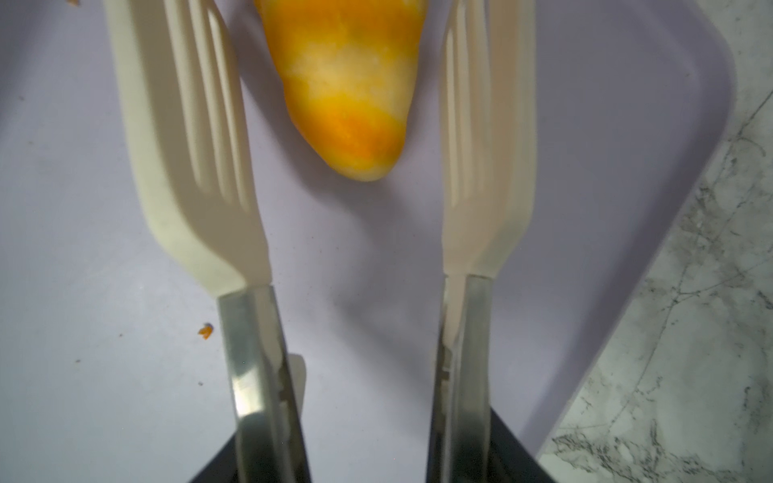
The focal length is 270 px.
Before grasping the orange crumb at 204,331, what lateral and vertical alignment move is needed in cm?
6.9 cm left and 0.3 cm up, then it's aligned.

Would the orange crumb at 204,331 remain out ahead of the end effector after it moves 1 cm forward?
Yes

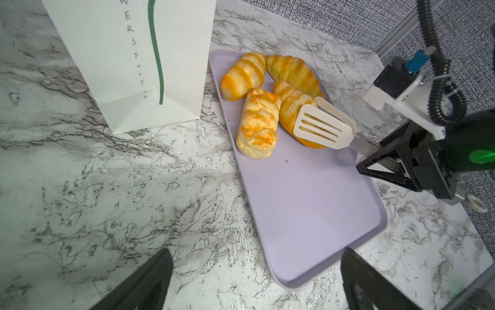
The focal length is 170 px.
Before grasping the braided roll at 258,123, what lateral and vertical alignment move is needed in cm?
0.8 cm right and 1.8 cm up, then it's aligned.

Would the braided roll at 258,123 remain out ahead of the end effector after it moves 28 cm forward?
No

